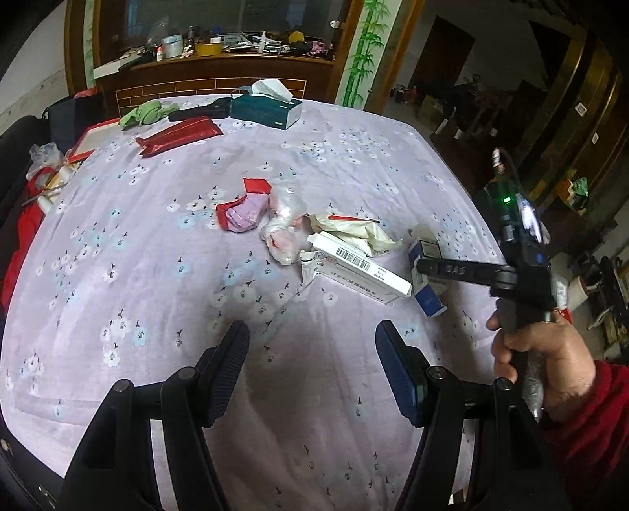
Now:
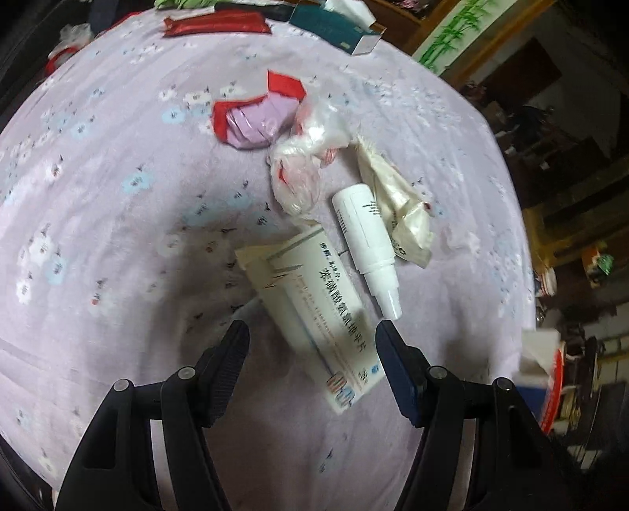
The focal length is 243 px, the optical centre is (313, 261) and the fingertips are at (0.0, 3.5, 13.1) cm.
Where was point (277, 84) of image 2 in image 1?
[251, 187]
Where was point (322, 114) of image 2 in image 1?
[285, 198]
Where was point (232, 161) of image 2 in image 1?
[236, 241]
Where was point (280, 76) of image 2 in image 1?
[251, 180]
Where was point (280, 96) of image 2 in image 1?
[254, 194]
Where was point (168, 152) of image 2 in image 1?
[193, 247]
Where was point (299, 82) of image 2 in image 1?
[264, 180]
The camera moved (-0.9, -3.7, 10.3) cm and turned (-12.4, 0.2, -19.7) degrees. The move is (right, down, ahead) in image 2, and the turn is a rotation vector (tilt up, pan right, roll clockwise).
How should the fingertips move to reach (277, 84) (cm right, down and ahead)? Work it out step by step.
In image 1: (251, 187)
Lens distortion: too large to triangulate
Depth by eye ~ 14.3 cm
Right of the camera ~ -2.6 cm
Down from the camera ~ -13.2 cm
Offset = (right, down, depth) - fingertips = (-2.6, -13.2, 14.3) - (0.0, 3.5, 13.1) = (-2.6, -16.7, 1.2) cm
Between the fingers? no
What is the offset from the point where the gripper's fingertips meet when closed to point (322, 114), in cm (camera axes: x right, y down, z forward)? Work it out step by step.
In image 1: (285, 198)
Lens distortion: too large to triangulate
Depth by eye ~ 15.3 cm
Right of the camera ~ 0.7 cm
Down from the camera ~ -10.8 cm
Offset = (right, down, depth) - fingertips = (0.7, -10.8, 15.3) - (0.0, 3.5, 13.1) = (0.7, -14.3, 2.2) cm
Between the fingers? no
